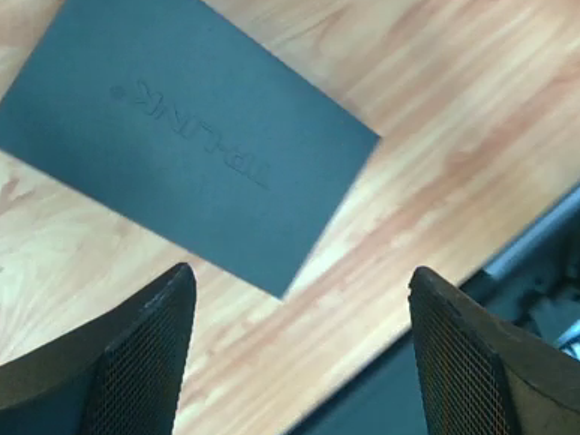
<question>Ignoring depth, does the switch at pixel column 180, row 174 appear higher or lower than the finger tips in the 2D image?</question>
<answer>Higher.</answer>
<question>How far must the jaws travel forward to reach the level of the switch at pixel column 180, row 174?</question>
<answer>0.099 m.</answer>
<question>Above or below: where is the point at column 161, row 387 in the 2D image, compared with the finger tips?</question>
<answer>Below.</answer>
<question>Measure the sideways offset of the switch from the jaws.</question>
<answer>0.056 m to the left.</answer>
